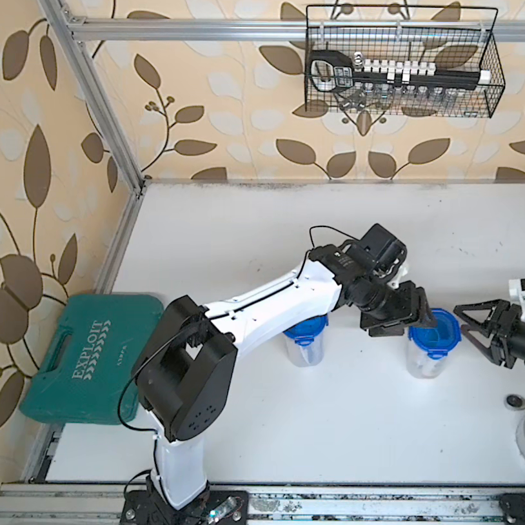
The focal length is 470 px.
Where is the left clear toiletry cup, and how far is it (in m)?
(304, 355), 0.876 m
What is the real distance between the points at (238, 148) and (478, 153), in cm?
60.0
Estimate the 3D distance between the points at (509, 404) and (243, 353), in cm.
56.9
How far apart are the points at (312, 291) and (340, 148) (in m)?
0.661
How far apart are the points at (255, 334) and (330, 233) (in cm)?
33.7
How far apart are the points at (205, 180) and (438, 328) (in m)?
0.742
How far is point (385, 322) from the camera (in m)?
0.751
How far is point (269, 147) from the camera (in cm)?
117.8
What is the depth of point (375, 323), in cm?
76.4
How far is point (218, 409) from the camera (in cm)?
50.9
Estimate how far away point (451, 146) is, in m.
1.174
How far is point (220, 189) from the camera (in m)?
1.222
